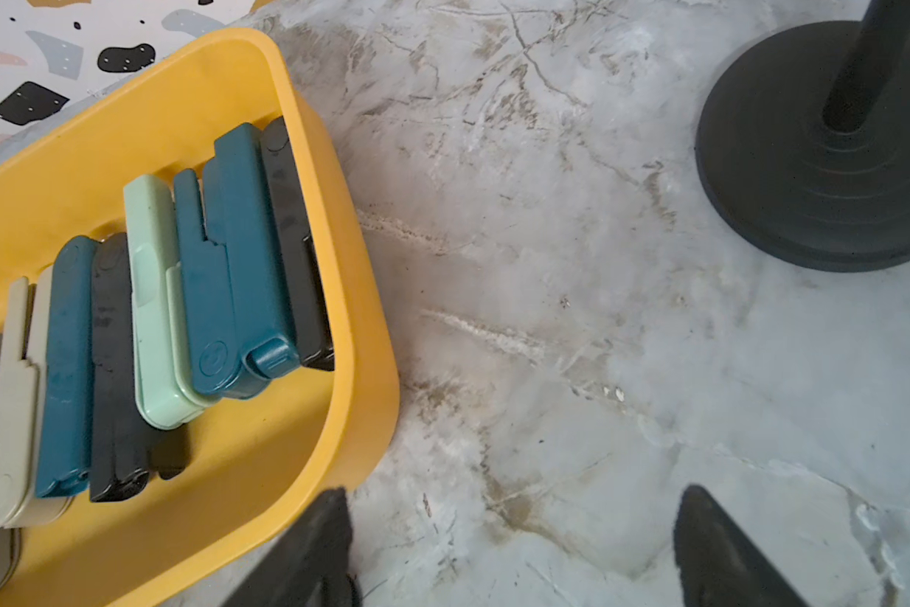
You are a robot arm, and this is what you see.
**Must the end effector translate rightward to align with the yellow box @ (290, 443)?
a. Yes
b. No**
b

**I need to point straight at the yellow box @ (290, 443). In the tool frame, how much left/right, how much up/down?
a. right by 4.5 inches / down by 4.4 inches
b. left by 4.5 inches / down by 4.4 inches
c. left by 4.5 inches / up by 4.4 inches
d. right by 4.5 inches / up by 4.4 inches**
b

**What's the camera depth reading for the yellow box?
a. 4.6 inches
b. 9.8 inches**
b

